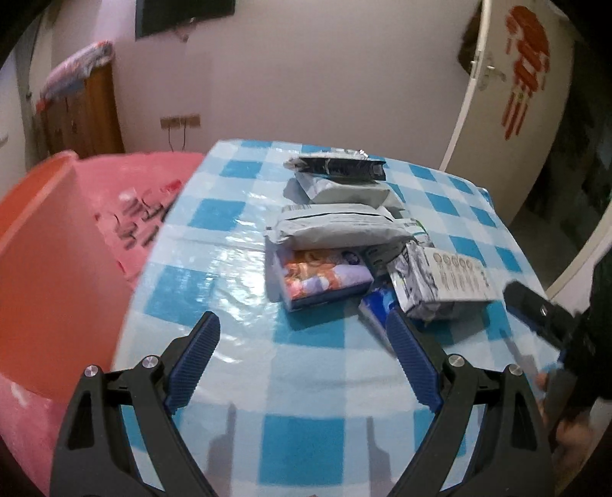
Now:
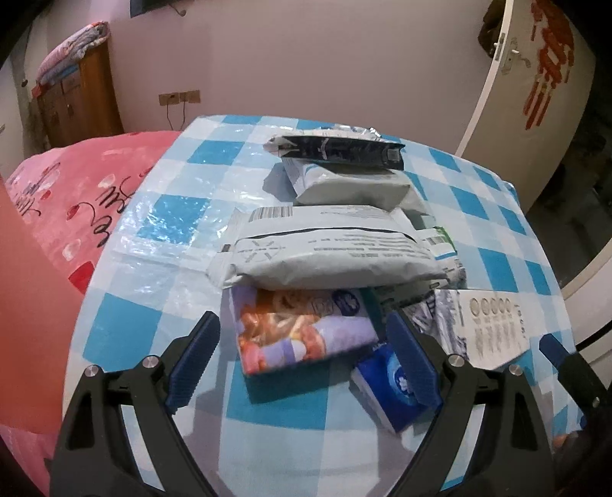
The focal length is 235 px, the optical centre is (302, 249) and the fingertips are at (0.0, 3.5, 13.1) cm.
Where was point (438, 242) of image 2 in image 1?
[411, 225]
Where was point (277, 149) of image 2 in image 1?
[294, 167]
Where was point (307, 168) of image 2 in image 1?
[317, 180]
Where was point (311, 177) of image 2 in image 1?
[320, 185]
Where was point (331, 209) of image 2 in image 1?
[335, 205]
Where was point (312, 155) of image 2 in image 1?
[319, 171]
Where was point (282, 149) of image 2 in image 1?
[297, 167]
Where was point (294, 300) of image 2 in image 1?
[318, 255]
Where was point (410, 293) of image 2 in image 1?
[393, 255]
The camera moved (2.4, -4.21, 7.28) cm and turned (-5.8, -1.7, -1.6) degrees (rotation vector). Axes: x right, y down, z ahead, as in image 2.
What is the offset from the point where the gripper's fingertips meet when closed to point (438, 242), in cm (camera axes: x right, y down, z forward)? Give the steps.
Same point in image 1: (411, 225)
Lens distortion: large, but it has little effect on this depth
Without the rotation = (411, 225) rotated by (5.8, 1.7, 1.6) degrees = (422, 203)
Disparity in y = 203 − 242 = -39 px
Pixels from centre = 203 − 249 = -46 px
Depth = (focal length × move down − pixels from centre × move ahead) / disparity = (235 × (-4.21) − (-46) × 7.28) / (-39) = (-989.35 − (-334.88)) / (-39) = -654.47 / (-39) = 16.8 cm
Right of the camera ≈ 11.0 cm
Down from the camera ≈ -0.5 cm
From the fingertips = (right, down, depth) − fingertips = (11.0, -0.5, 16.8) − (0.0, 3.5, 13.1) = (11.0, -4.0, 3.7) cm
Between the fingers? no
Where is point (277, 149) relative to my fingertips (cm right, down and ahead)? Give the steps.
Same point in image 1: (294, 167)
Lens distortion: small
Without the rotation = (294, 167) rotated by (5.8, 1.7, 1.6) degrees = (304, 139)
Disparity in x = 304 − 277 = 27 px
Pixels from centre = 304 − 302 = 2 px
Depth = (focal length × move right − pixels from centre × move ahead) / disparity = (235 × 2.4 − 2 × 7.28) / 27 = (564 − 14.56) / 27 = 549.44 / 27 = 20.3 cm
Right of the camera ≈ -2.3 cm
Down from the camera ≈ -9.2 cm
From the fingertips = (right, down, depth) − fingertips = (-2.3, -9.2, 20.3) − (0.0, 3.5, 13.1) = (-2.3, -12.7, 7.2) cm
Between the fingers? no
